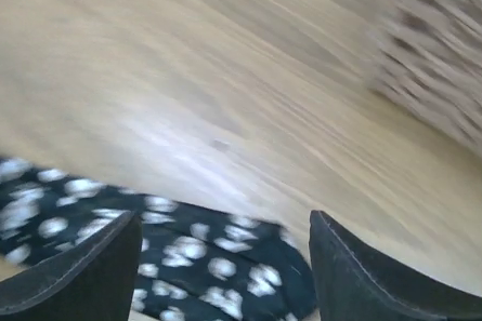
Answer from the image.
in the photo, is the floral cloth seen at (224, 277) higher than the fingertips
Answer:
no
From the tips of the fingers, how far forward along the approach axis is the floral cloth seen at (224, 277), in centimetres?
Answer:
3.5
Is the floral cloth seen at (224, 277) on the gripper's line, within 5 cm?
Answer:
no
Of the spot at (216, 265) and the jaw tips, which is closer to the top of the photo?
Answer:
the jaw tips
